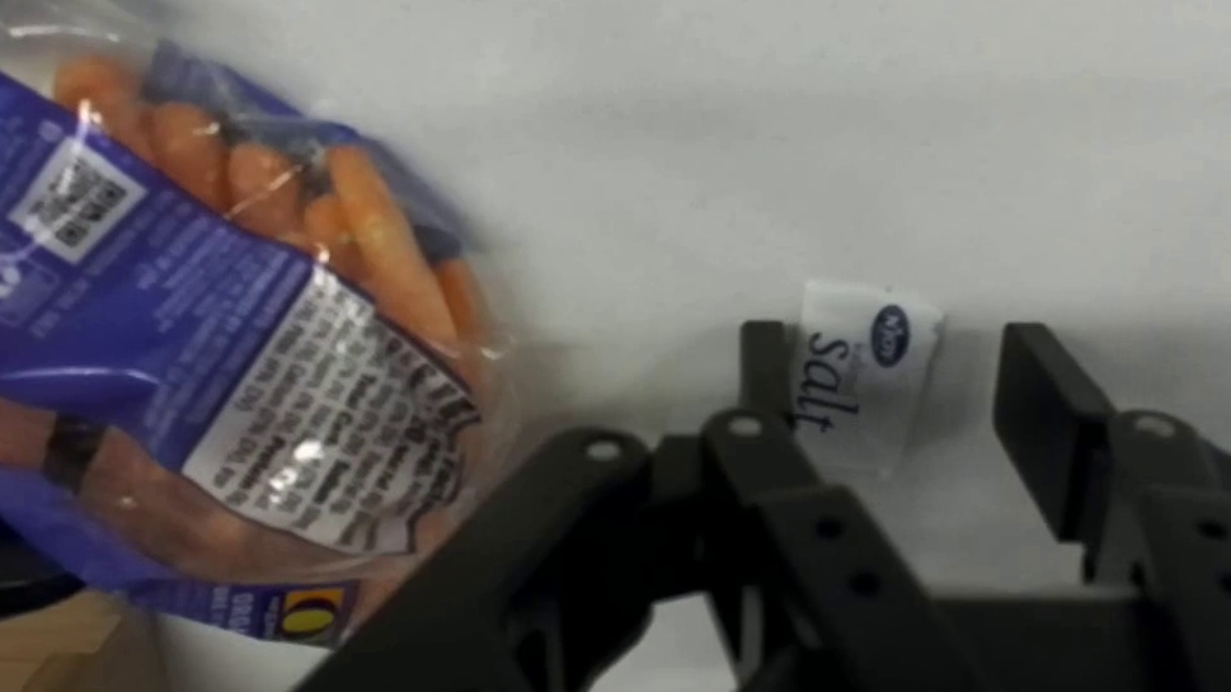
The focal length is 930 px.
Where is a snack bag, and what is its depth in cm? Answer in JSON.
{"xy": [203, 347], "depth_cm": 12.7}
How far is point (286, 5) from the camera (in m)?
0.14
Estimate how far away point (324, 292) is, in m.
0.13
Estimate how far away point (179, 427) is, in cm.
12.7
